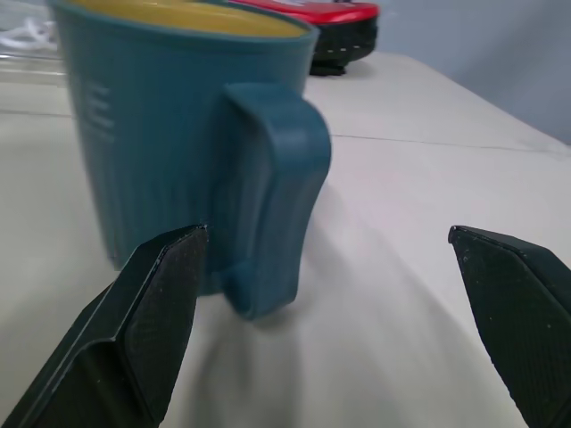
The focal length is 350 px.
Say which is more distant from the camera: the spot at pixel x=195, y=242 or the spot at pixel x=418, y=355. The spot at pixel x=418, y=355.
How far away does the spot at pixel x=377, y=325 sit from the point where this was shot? 13.9 centimetres.
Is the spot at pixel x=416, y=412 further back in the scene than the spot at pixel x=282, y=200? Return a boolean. True
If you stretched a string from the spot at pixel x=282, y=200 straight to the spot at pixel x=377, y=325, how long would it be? 8.0 centimetres.
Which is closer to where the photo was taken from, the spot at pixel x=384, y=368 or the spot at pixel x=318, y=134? The spot at pixel x=318, y=134.
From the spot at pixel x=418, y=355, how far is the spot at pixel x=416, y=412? 2.3 centimetres.
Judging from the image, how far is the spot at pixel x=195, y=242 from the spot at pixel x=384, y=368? 8.3 centimetres.
